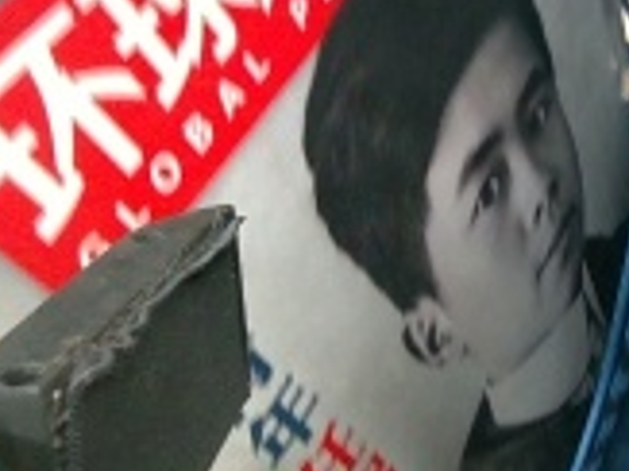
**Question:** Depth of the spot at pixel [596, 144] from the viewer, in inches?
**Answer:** 11.1

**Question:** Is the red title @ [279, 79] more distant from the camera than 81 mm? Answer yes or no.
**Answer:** Yes

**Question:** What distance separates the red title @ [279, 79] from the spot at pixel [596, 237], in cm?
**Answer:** 15.7

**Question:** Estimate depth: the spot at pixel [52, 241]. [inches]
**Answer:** 6.0

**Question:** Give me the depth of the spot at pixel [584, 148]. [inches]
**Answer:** 11.0

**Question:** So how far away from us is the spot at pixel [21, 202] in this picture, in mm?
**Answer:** 149

